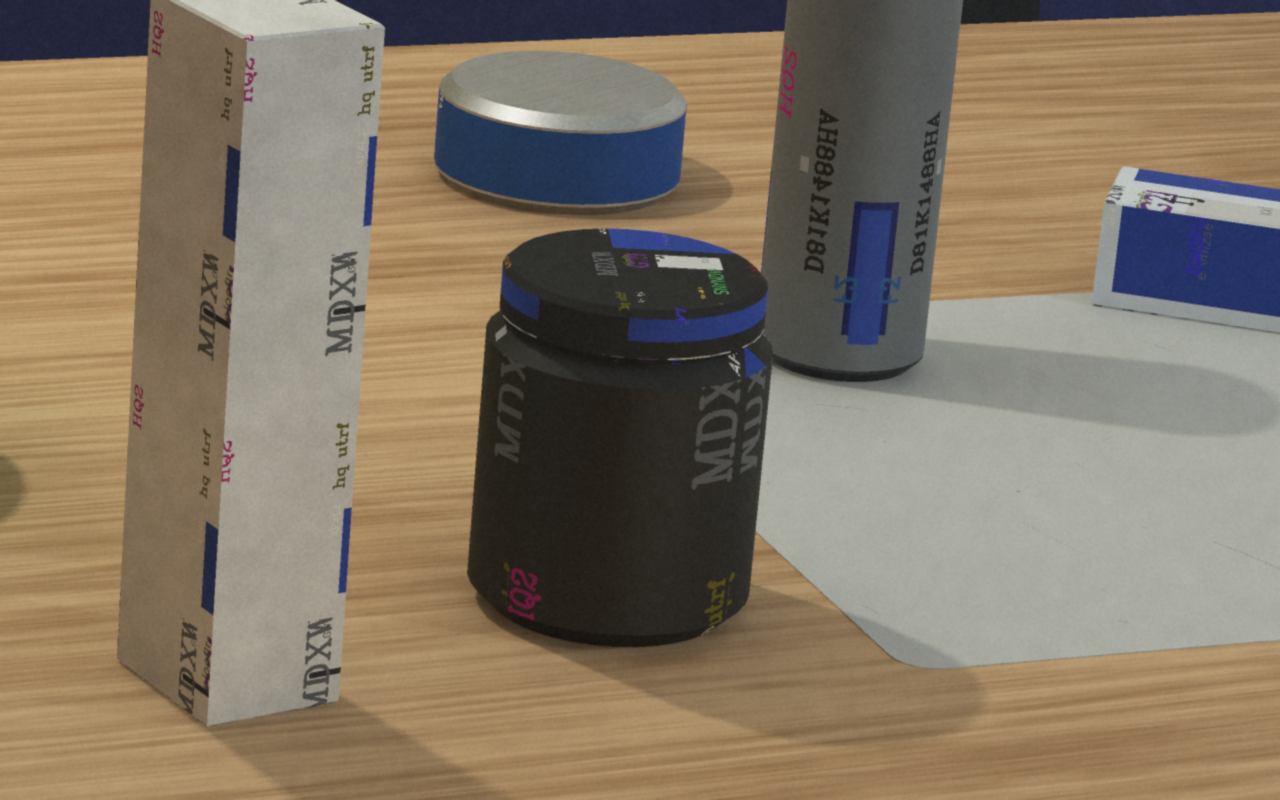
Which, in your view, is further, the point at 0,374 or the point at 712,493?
the point at 0,374

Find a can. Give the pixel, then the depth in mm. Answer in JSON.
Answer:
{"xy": [560, 132], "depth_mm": 1607}

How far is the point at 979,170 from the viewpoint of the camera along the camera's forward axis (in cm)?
171.1

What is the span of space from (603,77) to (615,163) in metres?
0.051

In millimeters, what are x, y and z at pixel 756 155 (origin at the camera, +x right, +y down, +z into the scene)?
(41, -87, 1705)

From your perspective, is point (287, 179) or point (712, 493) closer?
point (287, 179)

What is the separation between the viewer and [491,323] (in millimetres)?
1275

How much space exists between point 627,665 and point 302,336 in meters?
0.143

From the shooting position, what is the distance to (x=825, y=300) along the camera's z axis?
4.831 ft

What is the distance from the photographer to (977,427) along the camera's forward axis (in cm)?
145.6

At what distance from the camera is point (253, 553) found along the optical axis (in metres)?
1.191

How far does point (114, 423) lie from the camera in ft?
4.585

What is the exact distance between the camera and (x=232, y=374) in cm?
116.9

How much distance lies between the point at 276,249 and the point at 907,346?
1.195 feet

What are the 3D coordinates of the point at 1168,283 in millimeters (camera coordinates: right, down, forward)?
(172, -38, 1567)

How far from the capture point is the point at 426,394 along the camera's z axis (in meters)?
1.443

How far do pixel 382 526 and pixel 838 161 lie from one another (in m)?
0.207

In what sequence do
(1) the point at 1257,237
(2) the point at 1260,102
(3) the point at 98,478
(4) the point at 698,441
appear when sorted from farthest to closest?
1. (2) the point at 1260,102
2. (1) the point at 1257,237
3. (3) the point at 98,478
4. (4) the point at 698,441
